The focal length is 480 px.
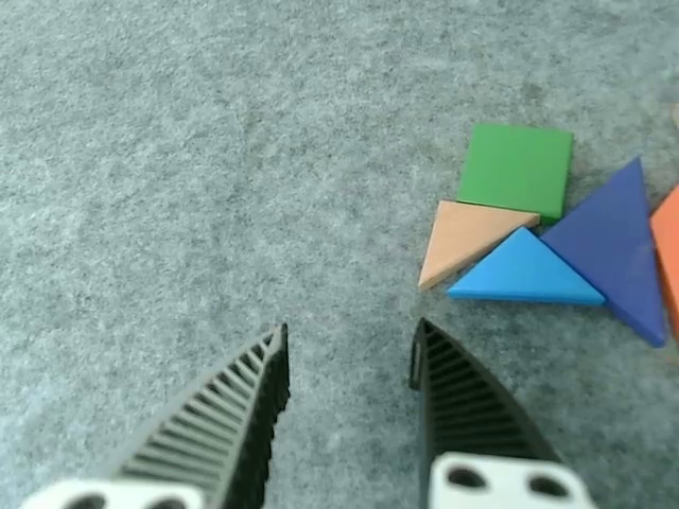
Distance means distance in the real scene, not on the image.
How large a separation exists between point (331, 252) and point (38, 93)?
193 mm

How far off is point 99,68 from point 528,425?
260mm

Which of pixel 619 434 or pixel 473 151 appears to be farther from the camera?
pixel 473 151

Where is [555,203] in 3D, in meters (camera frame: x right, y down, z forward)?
(0.071, -0.018, 0.156)

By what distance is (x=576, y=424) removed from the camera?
139mm

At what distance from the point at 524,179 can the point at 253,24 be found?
152mm

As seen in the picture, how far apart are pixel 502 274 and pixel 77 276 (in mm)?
170

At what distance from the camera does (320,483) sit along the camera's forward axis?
149 millimetres

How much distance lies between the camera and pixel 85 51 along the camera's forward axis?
0.844 ft

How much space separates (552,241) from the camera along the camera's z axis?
0.489 ft

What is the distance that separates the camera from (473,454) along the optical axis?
0.273ft

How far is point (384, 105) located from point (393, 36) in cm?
3.4

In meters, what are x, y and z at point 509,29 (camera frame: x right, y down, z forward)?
(0.069, -0.092, 0.194)

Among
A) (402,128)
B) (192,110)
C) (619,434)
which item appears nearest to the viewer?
(619,434)

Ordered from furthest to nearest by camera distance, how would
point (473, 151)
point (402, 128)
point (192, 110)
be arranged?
1. point (192, 110)
2. point (402, 128)
3. point (473, 151)

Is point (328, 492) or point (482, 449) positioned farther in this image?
point (328, 492)

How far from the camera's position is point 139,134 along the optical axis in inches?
8.84

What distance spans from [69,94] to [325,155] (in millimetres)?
148

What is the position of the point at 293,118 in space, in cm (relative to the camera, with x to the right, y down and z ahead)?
(-1.9, -6.0, 20.7)

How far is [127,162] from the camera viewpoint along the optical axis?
220 mm

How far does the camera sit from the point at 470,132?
18.3cm

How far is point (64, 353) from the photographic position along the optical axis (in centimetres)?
19.0

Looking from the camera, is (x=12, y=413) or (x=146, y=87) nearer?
(x=12, y=413)
